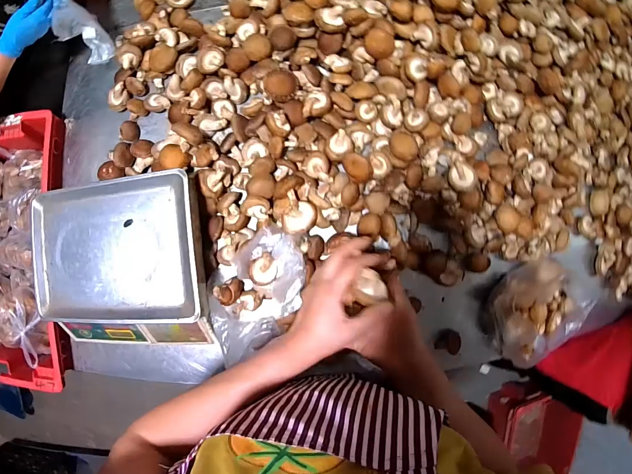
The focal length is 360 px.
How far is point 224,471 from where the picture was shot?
23.3cm

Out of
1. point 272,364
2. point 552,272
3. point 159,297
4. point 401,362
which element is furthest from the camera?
point 552,272

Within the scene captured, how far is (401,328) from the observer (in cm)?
45.4

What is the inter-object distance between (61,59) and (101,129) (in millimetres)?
243

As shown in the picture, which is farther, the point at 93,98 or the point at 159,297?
the point at 93,98

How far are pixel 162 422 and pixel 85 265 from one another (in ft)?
1.126

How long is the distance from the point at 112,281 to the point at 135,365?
0.725 ft

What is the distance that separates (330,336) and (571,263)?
582 millimetres

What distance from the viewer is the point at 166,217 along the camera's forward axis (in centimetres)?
54.0

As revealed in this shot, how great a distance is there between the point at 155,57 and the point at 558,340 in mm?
947

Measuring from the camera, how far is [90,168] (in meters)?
0.645

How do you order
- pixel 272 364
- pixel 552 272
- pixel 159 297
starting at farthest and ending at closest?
pixel 552 272 → pixel 159 297 → pixel 272 364

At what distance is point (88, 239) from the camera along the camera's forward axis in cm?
53.8

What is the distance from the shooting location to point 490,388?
1489mm

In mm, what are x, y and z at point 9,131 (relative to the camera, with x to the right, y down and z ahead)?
(-685, -230, 563)

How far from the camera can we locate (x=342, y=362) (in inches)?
25.10

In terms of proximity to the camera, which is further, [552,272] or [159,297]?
[552,272]

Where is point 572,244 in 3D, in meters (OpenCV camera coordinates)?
(0.571, 0.029, 0.642)

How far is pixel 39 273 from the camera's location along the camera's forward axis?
0.521 m

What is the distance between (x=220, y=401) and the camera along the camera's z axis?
365mm

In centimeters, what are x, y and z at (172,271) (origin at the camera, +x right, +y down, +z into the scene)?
(-22.6, 5.7, 53.9)

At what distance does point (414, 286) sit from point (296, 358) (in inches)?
12.43
